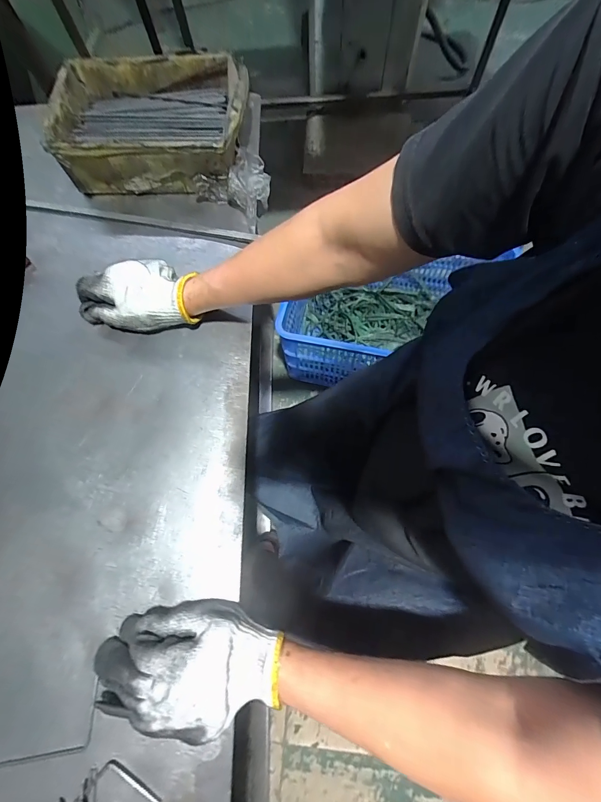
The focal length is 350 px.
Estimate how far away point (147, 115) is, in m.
0.471
